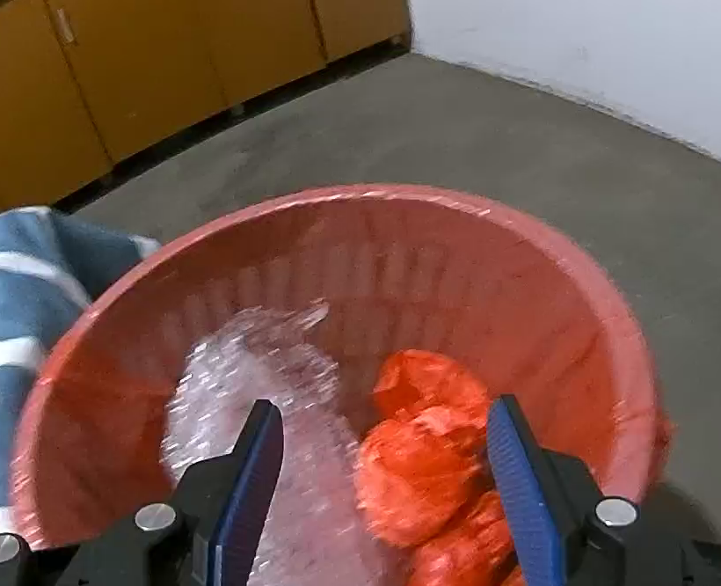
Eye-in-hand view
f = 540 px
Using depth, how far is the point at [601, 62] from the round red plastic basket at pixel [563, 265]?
Approx. 1.259 m

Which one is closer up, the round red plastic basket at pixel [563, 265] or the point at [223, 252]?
The round red plastic basket at pixel [563, 265]

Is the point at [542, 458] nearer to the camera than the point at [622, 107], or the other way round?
The point at [542, 458]

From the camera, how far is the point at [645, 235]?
Approx. 0.932 m

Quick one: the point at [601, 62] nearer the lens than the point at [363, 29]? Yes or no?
Yes

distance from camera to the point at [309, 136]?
Approx. 1.521 m

